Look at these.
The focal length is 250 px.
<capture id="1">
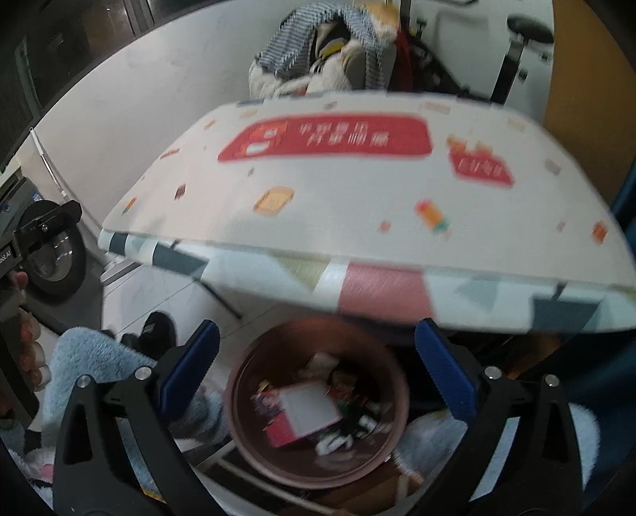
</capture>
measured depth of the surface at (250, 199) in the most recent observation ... 305 mm.
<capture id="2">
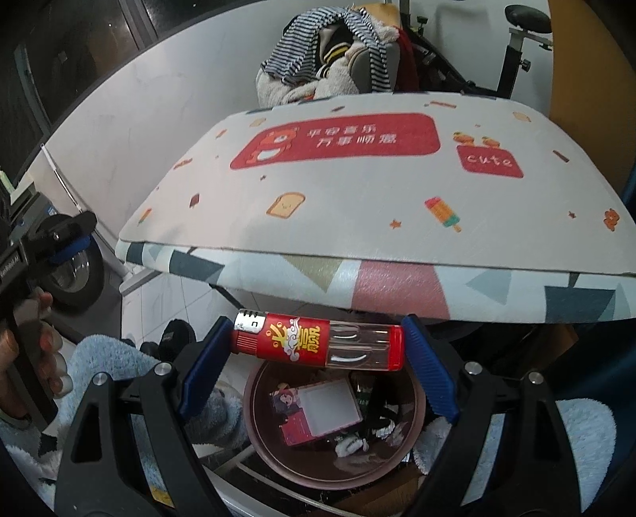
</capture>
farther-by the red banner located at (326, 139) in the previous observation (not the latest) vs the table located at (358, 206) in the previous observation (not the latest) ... 111 mm.
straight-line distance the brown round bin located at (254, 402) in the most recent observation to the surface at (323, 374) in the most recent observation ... 171 mm.
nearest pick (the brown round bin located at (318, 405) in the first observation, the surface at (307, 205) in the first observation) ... The surface at (307, 205) in the first observation.
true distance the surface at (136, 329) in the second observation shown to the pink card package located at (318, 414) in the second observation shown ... 1055 mm.
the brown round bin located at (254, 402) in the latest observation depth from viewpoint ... 314 mm.
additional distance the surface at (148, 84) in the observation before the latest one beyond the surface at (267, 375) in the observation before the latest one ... 315 mm.
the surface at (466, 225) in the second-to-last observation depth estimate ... 218 mm.
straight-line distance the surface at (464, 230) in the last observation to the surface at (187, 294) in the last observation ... 1048 mm.
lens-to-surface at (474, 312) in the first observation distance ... 172 mm.
